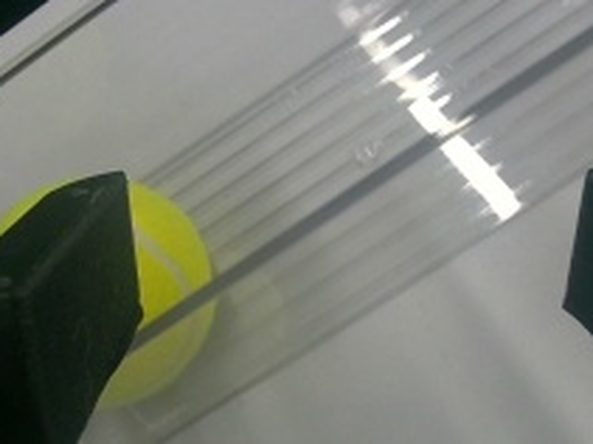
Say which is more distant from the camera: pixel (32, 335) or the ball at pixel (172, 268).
the ball at pixel (172, 268)
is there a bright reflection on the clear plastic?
yes, a bright white one
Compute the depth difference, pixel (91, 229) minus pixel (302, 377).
-10.6 centimetres
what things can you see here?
a tennis ball, a clear ridged plastic piece and dark gripper fingers
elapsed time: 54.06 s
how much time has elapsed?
54.06 s
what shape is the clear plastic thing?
it's long and straight, with ridges running along its length.
